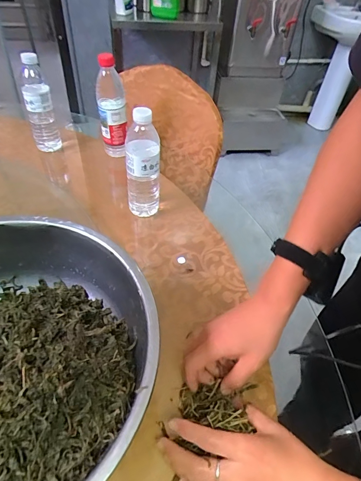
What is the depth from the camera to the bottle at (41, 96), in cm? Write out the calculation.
Edges: (26, 51), (51, 152)
True size parallel to the image plane ≈ 24.8 cm
Apparent size = √((51 − 26)² + (152 − 51)²) = 104 px
Focal length ≈ 320 px
Depth = focal length × true size ÷ apparent size = 320 × 24.8 ÷ 104 = 76.3 cm
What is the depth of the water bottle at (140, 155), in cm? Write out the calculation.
Edges: (142, 107), (142, 217)
True size parallel to the image plane ≈ 20.9 cm
Apparent size = 217 − 107 = 110 px
Depth = focal length × true size ÷ apparent size = 320 × 20.9 ÷ 110 = 60.8 cm
